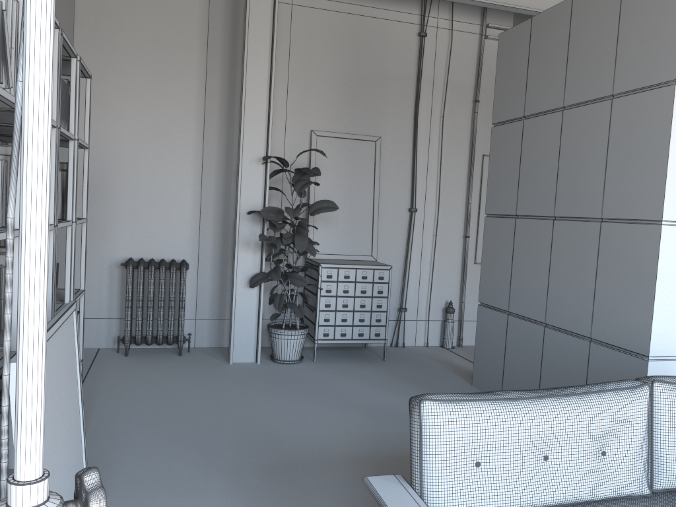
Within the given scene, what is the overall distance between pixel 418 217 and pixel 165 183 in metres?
2.89

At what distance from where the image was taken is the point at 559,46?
4451 mm

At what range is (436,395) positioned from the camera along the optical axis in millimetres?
2121

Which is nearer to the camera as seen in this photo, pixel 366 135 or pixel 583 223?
pixel 583 223

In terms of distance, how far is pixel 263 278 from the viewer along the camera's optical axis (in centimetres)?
570

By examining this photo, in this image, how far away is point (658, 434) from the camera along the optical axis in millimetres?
2367

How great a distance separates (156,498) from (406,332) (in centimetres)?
435

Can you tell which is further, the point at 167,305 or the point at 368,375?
the point at 167,305

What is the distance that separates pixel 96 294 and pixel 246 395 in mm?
2227

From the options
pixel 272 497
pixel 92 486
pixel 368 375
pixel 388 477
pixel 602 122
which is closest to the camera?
pixel 92 486

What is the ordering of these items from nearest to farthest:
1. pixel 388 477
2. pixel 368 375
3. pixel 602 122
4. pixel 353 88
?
pixel 388 477 < pixel 602 122 < pixel 368 375 < pixel 353 88

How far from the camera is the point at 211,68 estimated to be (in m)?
6.16

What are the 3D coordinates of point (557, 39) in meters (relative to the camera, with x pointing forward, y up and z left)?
(4.48, 1.63, -1.68)

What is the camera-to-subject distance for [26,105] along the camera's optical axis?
0.43 meters

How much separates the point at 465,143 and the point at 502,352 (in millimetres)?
2946

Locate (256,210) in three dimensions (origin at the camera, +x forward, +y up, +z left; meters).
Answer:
(5.63, 0.41, 0.78)

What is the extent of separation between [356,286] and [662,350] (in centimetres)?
312

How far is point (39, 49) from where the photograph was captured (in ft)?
1.40

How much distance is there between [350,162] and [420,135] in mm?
928

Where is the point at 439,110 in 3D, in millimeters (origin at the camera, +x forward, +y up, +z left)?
(6907, 1686, -1203)

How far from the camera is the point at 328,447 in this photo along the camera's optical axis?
387cm

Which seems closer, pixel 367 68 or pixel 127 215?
pixel 127 215

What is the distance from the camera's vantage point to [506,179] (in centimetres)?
509
